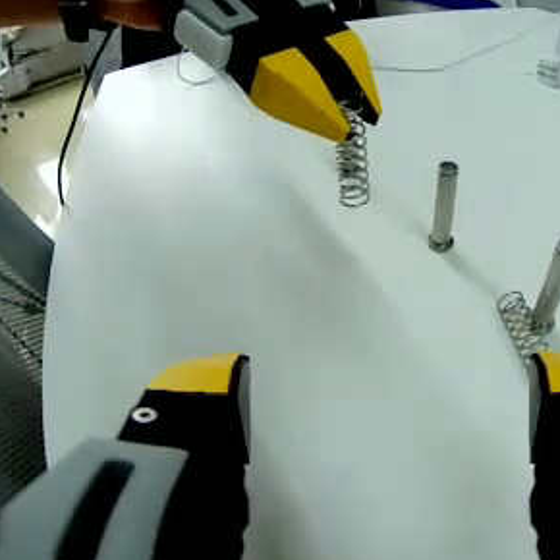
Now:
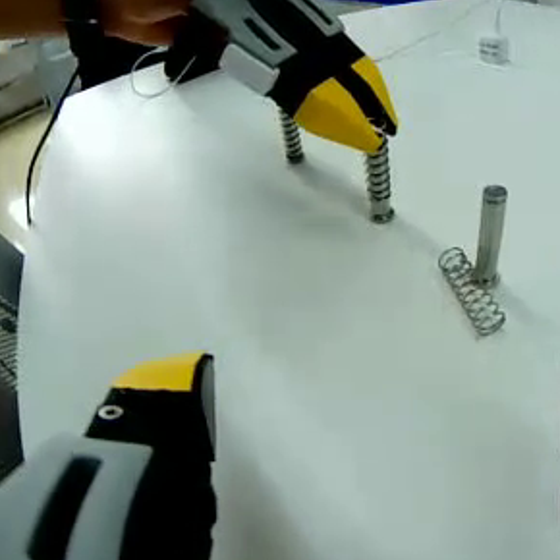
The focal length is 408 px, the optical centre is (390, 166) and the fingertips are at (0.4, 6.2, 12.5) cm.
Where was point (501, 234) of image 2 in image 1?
out of view
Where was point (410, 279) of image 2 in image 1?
[464, 314]
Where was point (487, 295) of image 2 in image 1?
[539, 338]
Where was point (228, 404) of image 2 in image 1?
[262, 405]
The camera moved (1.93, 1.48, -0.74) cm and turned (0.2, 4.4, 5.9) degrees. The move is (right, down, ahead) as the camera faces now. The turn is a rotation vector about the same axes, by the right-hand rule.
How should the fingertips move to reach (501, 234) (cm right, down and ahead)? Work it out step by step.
Match in image 1: out of view, so can't triangulate
Estimated depth ~ 18.9 cm
Right of the camera ~ 5.3 cm
Down from the camera ~ 3.3 cm
From the fingertips = (right, down, depth) - fingertips = (5.3, 3.3, 18.9) - (0.4, 6.2, 12.5) = (4.9, -2.9, 6.4) cm
Between the fingers? no
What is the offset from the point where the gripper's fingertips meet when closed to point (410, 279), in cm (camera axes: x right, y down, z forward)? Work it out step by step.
Match in image 1: (464, 314)
Lens distortion: too large to triangulate
Estimated depth ~ 21.4 cm
Right of the camera ~ 1.1 cm
Down from the camera ~ 6.1 cm
From the fingertips = (right, down, depth) - fingertips = (1.1, 6.1, 21.4) - (0.4, 6.2, 12.5) = (0.7, -0.1, 8.9) cm
Between the fingers? no
